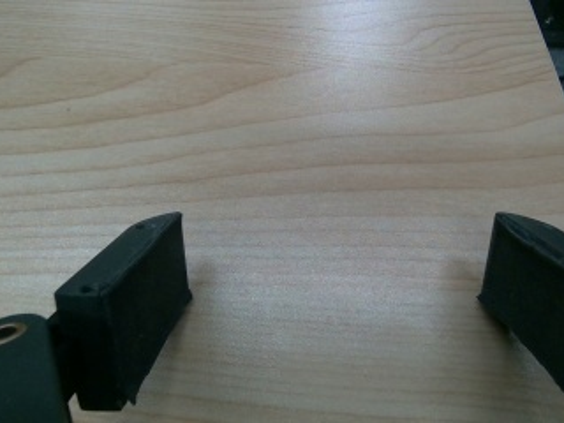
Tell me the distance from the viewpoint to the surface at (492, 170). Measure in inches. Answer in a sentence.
It's about 4.6 in away.

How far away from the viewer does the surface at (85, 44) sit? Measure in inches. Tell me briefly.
Estimated at 6.1 in.

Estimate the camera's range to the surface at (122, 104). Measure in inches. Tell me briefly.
About 5.5 in.

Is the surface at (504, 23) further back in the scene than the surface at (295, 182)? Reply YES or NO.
YES

